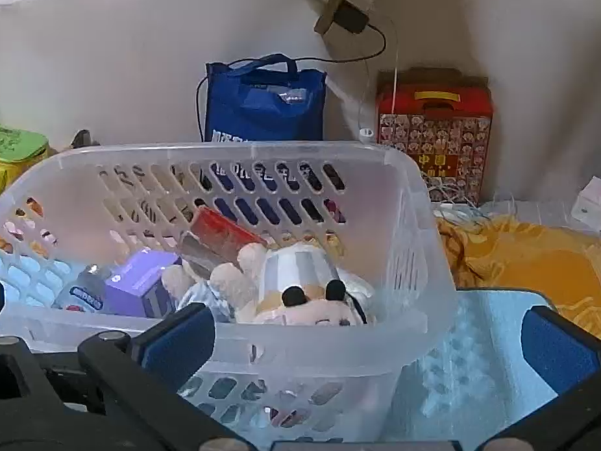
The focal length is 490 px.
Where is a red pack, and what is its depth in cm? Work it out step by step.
Location: (441, 124)
Edge pixels: (378, 140), (489, 144)
Span in pixels = sqrt((489 - 378)**2 + (144 - 140)**2) = 111 px
Physical span ~ 25.6 cm
Depth = focal length * physical span / span in pixels = 490 * 25.6 / 111 = 113.0 cm
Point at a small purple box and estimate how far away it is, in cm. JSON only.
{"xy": [135, 292], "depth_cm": 30.5}
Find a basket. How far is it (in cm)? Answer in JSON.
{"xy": [52, 242], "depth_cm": 30.9}
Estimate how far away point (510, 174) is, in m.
1.195
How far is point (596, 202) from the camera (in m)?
1.079
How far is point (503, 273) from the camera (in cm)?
76.3
